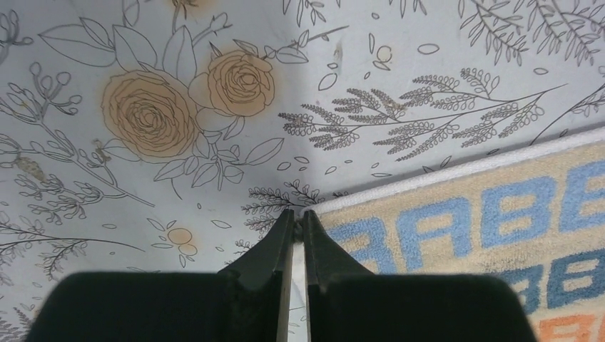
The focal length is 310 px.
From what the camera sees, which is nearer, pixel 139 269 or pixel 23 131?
pixel 23 131

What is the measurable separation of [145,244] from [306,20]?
0.138 meters

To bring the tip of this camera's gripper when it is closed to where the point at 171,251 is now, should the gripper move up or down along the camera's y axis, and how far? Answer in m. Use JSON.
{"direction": "down", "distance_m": 0.023}

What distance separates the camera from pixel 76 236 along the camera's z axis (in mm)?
160

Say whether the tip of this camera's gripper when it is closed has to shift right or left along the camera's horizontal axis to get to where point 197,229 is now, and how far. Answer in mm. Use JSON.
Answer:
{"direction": "left", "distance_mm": 52}

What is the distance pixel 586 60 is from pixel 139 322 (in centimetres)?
16.6

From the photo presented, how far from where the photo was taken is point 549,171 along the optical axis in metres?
0.145

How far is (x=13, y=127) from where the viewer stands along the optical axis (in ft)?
0.420

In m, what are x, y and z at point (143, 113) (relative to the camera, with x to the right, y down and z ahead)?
(-0.066, -0.025, 0.126)

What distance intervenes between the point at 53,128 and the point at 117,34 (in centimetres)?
5.3

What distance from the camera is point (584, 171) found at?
14.6 cm

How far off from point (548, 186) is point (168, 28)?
7.22 inches

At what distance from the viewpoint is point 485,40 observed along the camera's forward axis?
0.375ft

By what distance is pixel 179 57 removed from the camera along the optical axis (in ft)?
0.378

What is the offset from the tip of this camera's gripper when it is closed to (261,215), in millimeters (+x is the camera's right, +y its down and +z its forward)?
(-19, 1, 6)

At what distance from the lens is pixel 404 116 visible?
130 millimetres

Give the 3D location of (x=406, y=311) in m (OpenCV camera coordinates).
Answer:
(0.010, 0.014, 0.031)

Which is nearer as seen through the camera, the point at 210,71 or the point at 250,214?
the point at 210,71

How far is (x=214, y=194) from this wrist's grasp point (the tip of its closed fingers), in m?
0.042

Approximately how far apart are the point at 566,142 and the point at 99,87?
0.202 m

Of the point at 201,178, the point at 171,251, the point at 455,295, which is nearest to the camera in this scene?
the point at 455,295

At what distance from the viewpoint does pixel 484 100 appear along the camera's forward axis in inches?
4.99

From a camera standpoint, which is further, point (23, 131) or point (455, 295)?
point (23, 131)

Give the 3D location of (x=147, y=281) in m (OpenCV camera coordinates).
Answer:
(-0.017, 0.012, 0.033)

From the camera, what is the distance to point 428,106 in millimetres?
128

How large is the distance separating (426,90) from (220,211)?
0.110 meters

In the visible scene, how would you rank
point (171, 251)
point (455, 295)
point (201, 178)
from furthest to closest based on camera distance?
point (171, 251), point (201, 178), point (455, 295)
